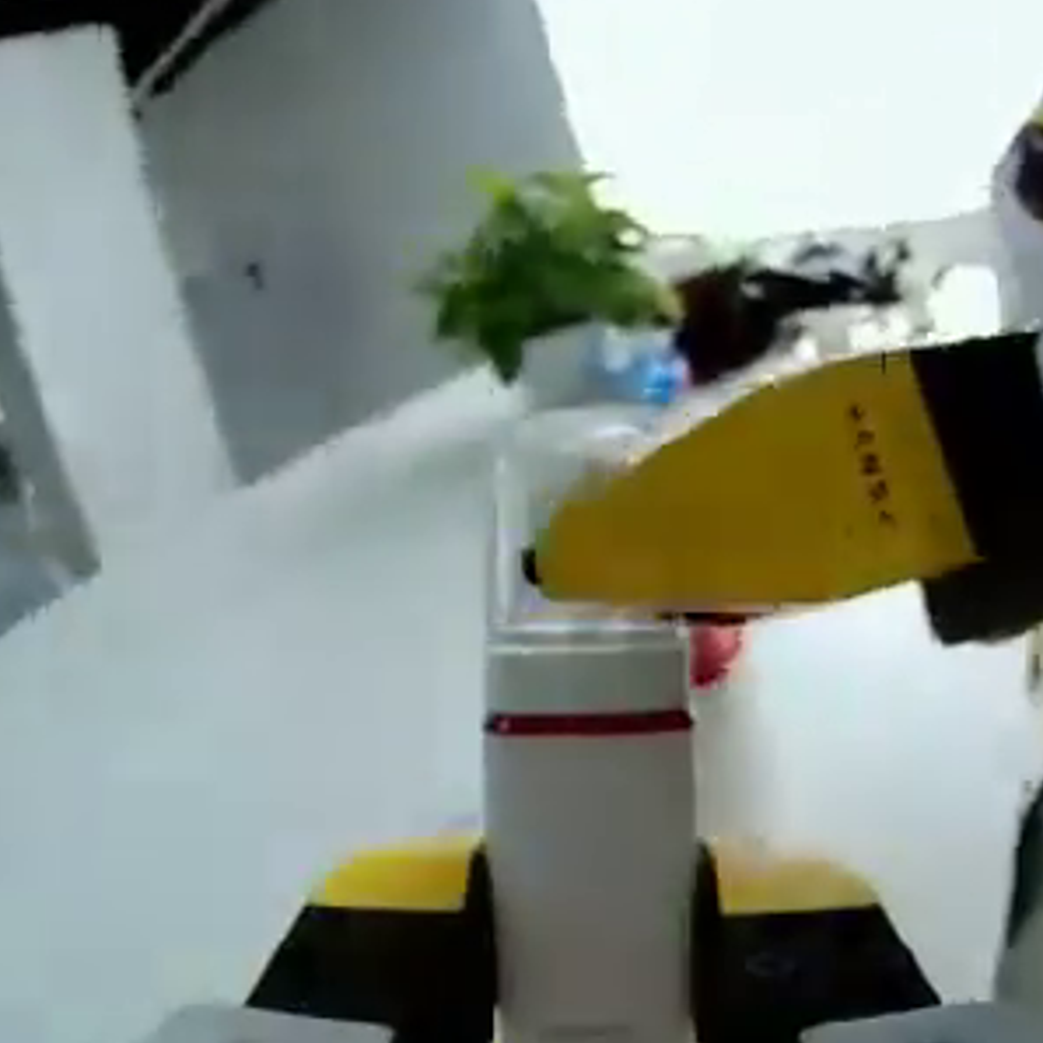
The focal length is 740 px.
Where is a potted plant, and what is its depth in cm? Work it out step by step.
Position in the image: (544, 271)
Edges: (460, 341), (620, 211)
Apparent size = √((620 − 460)² + (341 − 211)²) = 206 px
True size ≈ 28.5 cm
Distance = focal length × true size / apparent size = 740 × 28.5 / 206 = 102.4 cm
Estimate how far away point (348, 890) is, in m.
0.090
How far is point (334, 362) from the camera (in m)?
2.942
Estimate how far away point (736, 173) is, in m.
2.022
